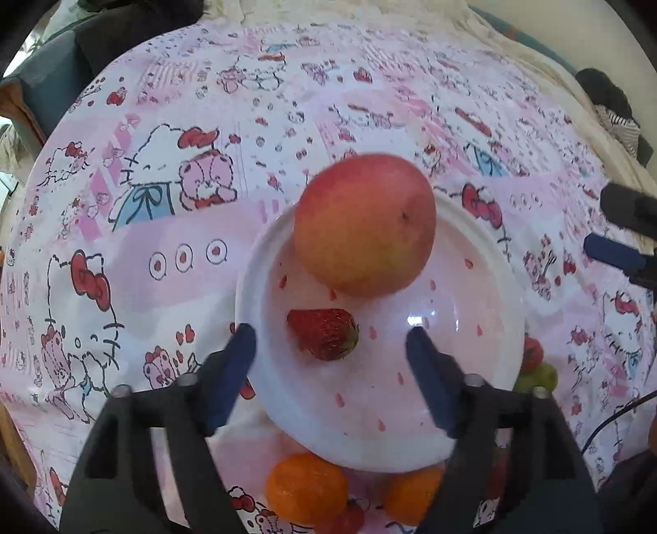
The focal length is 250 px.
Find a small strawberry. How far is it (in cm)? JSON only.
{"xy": [329, 332], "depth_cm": 12.9}
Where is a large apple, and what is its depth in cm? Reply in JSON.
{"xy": [366, 214], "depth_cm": 10.7}
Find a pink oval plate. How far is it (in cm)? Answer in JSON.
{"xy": [359, 410], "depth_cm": 13.3}
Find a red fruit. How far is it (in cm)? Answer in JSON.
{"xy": [532, 353], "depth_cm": 13.3}
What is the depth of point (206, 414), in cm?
6.0
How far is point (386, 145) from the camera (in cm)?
21.1
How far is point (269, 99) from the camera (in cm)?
22.3
